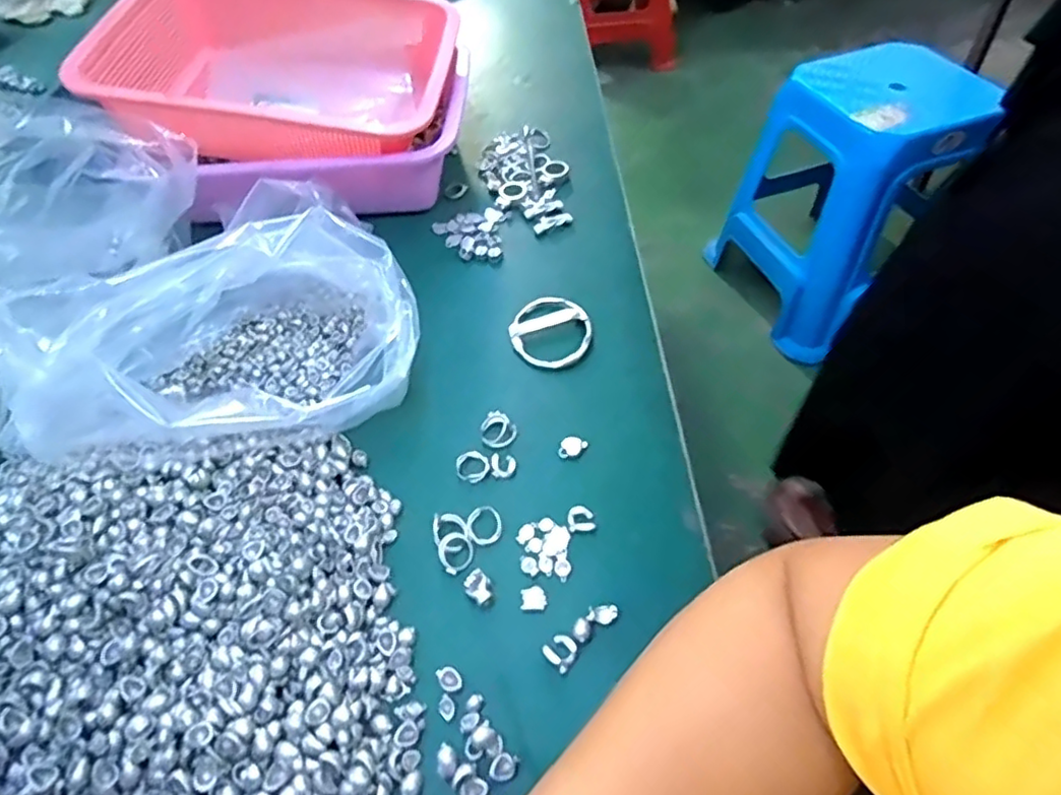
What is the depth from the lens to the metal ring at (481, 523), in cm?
38.5
